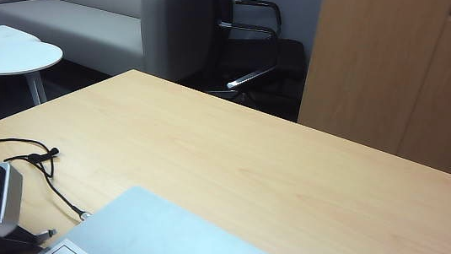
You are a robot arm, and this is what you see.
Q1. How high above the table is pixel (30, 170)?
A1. 0.0 cm

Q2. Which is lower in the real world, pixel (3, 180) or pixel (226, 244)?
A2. pixel (226, 244)

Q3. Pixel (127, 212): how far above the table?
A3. 2.2 cm

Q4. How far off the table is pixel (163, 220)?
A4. 2.1 cm

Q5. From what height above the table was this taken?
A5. 37.1 cm

